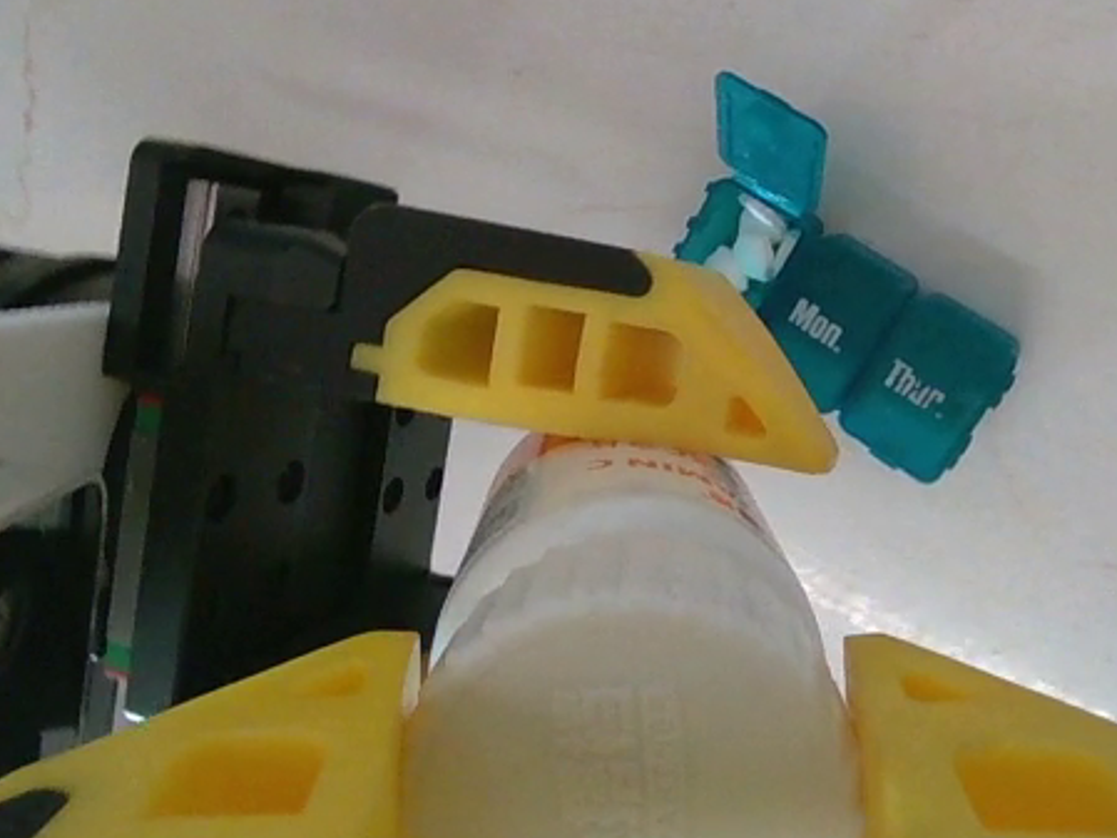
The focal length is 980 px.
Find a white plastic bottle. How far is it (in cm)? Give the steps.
Position in the image: (630, 749)
Edges: (424, 686), (834, 686)
Span in the image = 834 - 424 = 410 px
Actual span ~ 3.3 cm
Distance = focal length * actual span / span in the image = 980 * 3.3 / 410 = 7.9 cm
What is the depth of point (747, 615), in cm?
7.9
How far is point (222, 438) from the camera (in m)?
0.13
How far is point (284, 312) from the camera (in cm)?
12.6
